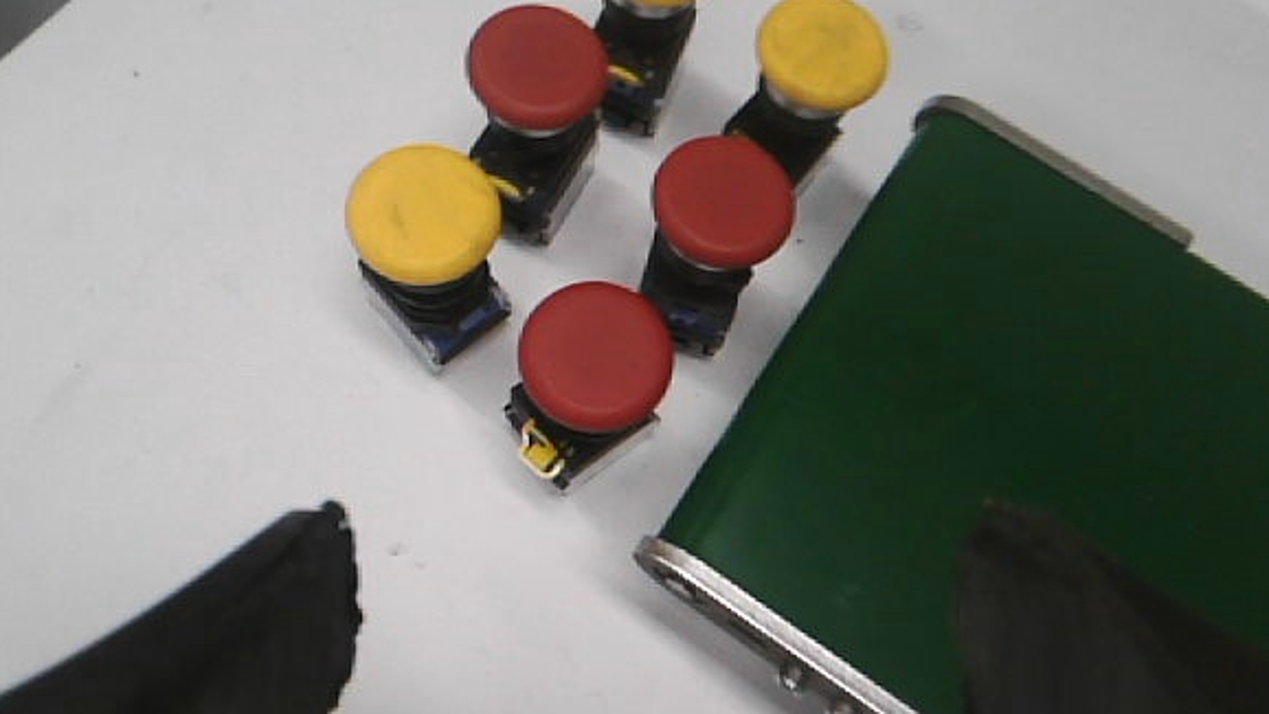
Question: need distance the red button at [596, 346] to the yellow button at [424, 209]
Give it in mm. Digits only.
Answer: 56

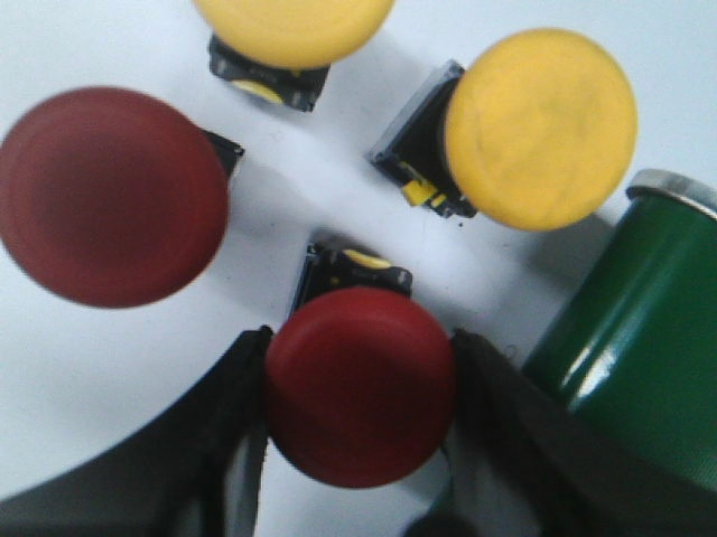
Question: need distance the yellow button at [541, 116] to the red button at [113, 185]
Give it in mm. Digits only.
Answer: 77

